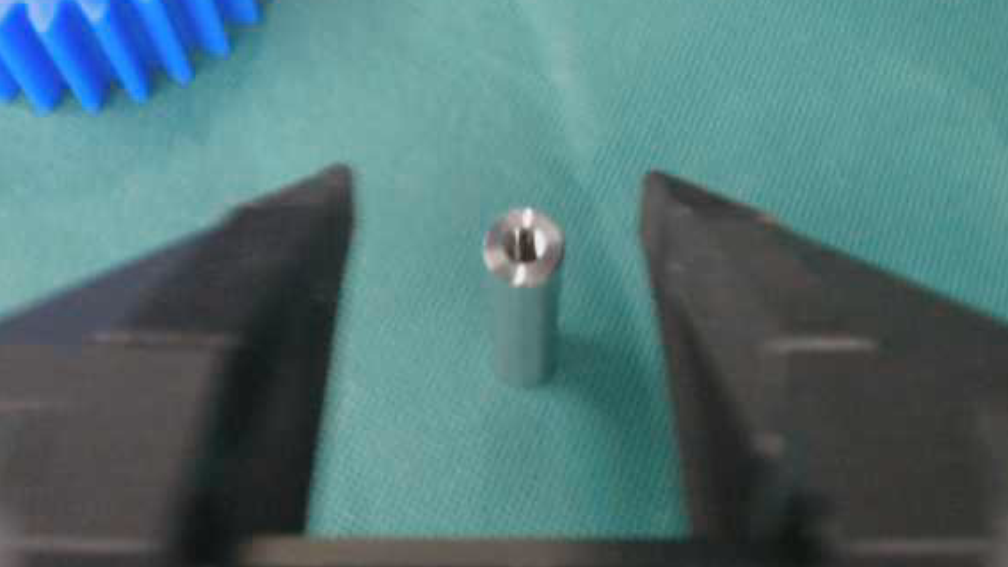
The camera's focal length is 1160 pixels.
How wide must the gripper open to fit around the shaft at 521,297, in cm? About 1.0 cm
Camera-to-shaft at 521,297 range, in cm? About 17.2 cm
